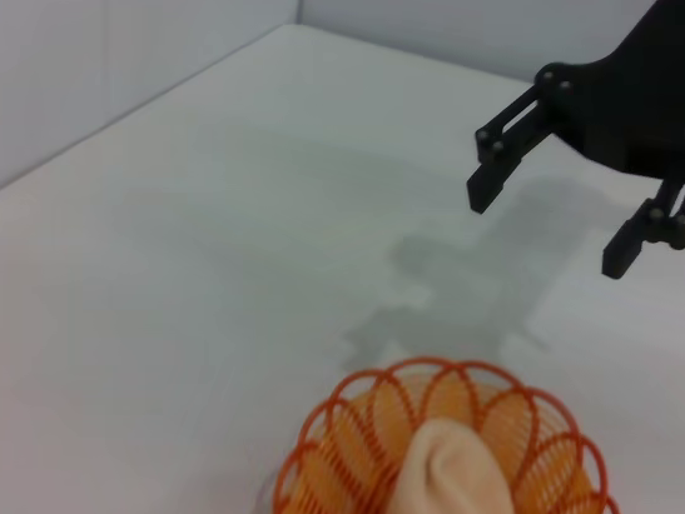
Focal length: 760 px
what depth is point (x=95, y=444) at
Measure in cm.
36.3 centimeters

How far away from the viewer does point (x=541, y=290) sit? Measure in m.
0.537 meters

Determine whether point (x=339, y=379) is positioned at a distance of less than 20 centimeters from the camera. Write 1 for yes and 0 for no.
0

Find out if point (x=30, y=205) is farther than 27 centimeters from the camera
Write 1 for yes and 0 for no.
1

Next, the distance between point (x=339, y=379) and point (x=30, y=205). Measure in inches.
10.1 inches

